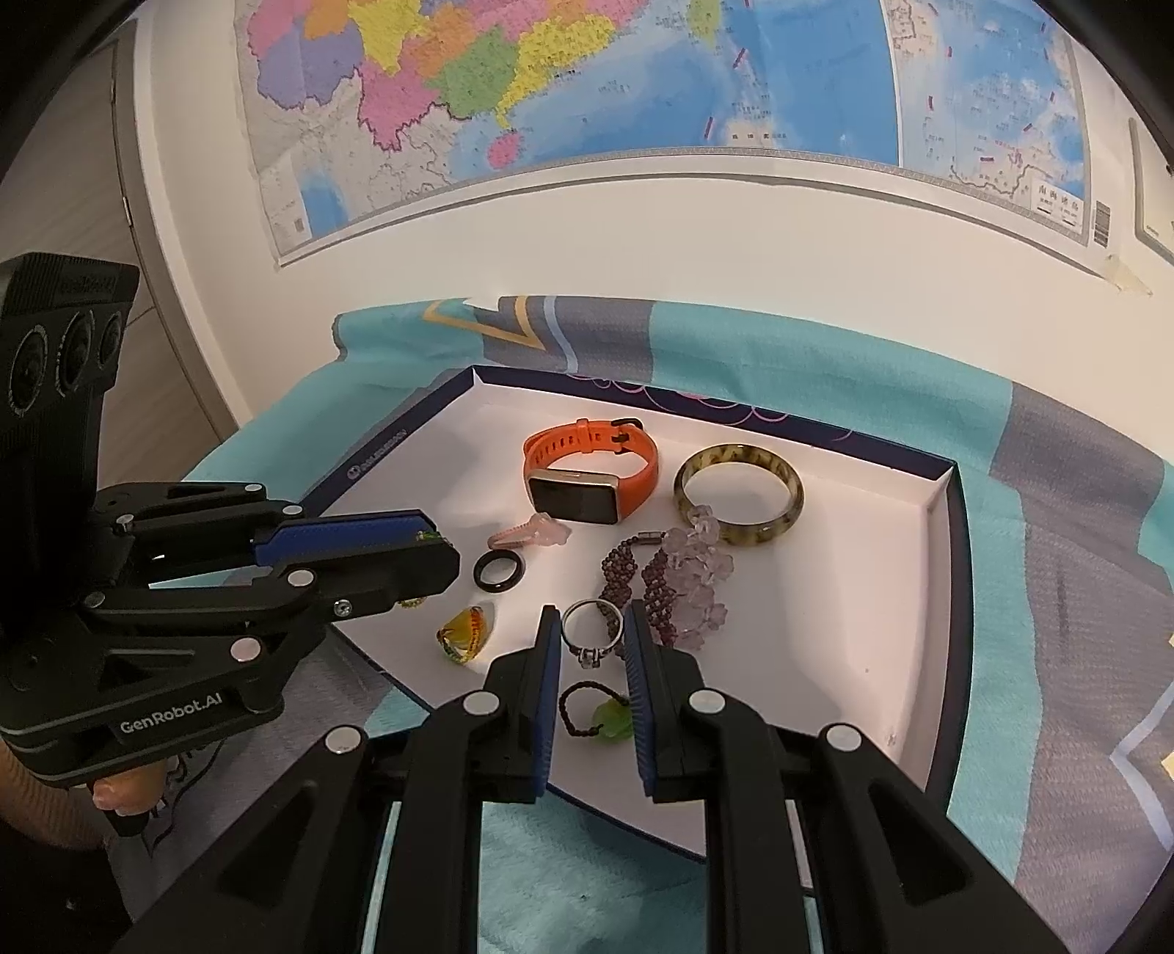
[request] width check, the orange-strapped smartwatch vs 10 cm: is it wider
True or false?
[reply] False
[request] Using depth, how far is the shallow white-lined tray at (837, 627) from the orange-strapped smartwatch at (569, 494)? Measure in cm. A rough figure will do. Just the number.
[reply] 13
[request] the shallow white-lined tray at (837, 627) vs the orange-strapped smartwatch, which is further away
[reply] orange-strapped smartwatch
